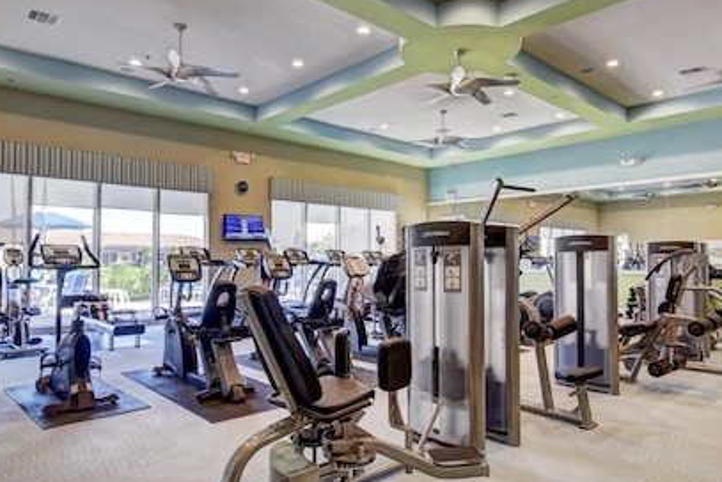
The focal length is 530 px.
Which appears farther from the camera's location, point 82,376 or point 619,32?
point 619,32

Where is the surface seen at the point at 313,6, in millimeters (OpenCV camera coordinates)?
(-533, -2662, 6019)

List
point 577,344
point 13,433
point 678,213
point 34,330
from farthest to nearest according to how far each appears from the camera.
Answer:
point 678,213, point 34,330, point 577,344, point 13,433

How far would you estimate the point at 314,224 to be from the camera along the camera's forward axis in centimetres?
1218

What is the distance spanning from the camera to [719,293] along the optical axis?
18.4 ft

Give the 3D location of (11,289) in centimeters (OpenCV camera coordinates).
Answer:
(-530, 74, 816)

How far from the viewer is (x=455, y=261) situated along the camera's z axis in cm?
337

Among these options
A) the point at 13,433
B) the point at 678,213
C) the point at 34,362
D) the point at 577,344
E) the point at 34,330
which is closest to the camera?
the point at 13,433

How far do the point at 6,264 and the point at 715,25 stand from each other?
9.74m

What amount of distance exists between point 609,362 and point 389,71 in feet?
15.3

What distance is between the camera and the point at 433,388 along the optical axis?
11.4ft

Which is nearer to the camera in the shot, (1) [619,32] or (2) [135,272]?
(1) [619,32]

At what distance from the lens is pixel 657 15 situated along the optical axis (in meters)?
5.96

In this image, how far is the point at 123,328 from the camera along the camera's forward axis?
693cm

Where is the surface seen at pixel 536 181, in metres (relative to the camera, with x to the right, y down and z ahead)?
(3.92, -1.32, 11.62)

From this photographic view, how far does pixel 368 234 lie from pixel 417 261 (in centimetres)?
971

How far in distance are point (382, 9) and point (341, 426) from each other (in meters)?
4.32

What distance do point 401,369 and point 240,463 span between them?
35.0 inches

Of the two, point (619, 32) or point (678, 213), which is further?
point (678, 213)

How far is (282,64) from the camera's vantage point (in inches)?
307

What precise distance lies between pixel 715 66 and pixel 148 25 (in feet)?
25.3

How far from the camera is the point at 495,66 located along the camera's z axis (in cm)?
706

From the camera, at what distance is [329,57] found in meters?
7.55
